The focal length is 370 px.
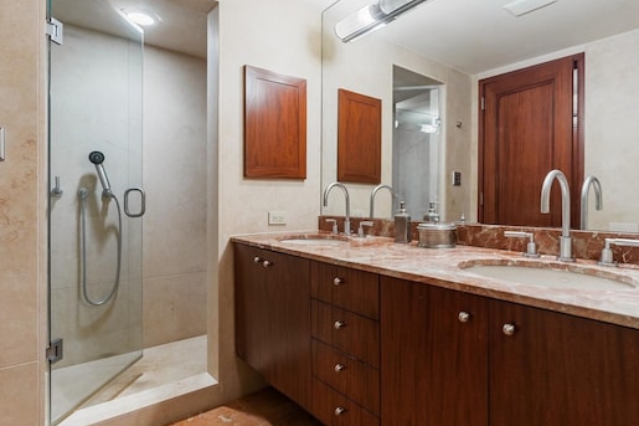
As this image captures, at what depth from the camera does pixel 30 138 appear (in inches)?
56.7

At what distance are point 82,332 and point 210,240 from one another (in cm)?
81

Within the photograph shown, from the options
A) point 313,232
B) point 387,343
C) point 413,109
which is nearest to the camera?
point 387,343

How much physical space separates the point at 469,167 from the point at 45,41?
182 centimetres

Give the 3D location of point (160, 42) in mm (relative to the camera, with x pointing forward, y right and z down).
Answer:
(2484, -1066, -1151)

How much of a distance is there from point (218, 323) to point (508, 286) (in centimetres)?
151

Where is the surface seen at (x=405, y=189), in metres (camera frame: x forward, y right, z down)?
(1.92, 0.46, -0.13)

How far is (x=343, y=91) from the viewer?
222cm

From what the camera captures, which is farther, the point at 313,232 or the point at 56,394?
the point at 313,232

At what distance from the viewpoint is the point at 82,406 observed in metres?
1.75

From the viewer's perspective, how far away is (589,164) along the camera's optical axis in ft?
4.05

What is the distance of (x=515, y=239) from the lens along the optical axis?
4.65ft

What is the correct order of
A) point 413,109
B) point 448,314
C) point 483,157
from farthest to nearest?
point 413,109, point 483,157, point 448,314

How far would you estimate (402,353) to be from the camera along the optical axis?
1.07 metres

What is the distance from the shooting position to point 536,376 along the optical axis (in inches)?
30.3

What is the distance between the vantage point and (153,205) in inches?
104

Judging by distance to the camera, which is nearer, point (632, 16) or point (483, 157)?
point (632, 16)

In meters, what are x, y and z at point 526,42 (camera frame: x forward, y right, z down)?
(1.40, 0.83, -0.68)

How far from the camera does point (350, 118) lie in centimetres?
222

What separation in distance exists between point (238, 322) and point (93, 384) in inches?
30.9

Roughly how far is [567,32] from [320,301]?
4.43 ft

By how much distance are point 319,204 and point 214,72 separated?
0.96 m

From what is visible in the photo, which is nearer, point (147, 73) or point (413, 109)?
point (413, 109)
